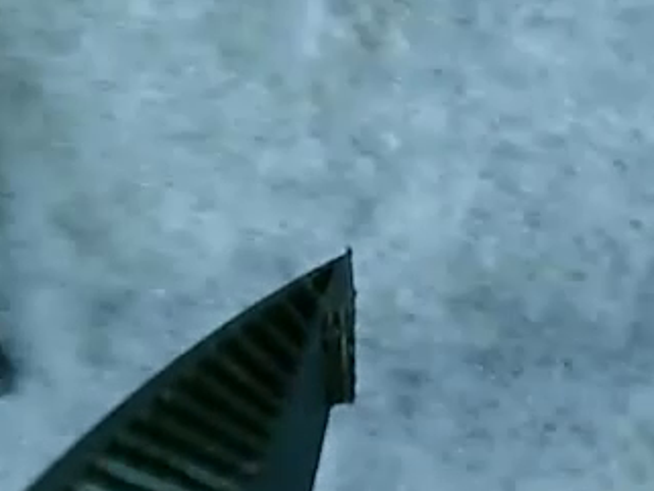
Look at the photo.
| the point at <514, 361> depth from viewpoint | 13.7cm |
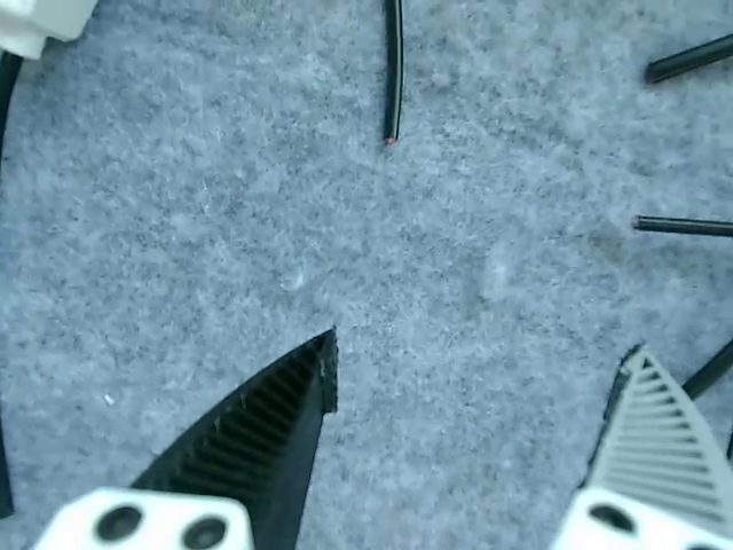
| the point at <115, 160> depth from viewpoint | 14.2cm |
